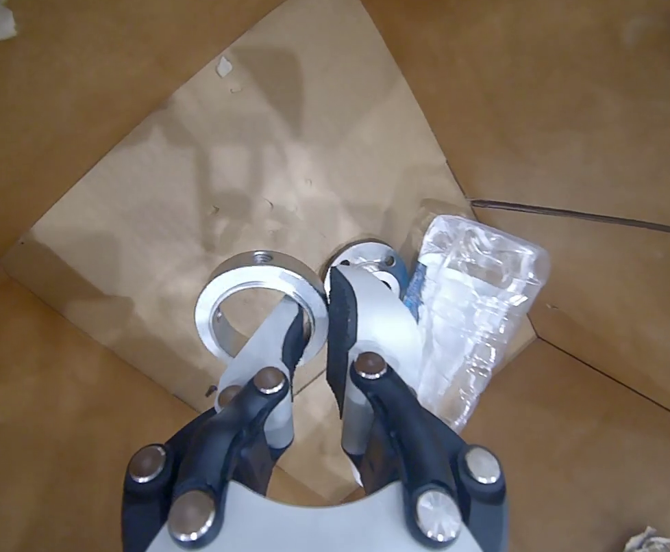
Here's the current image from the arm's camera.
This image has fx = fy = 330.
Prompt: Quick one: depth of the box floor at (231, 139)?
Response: 6.9 inches.

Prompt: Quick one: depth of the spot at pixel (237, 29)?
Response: 5.6 inches.

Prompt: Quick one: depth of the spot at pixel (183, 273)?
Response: 7.4 inches.

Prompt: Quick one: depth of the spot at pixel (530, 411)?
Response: 9.5 inches.

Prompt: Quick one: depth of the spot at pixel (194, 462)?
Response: 2.5 inches.

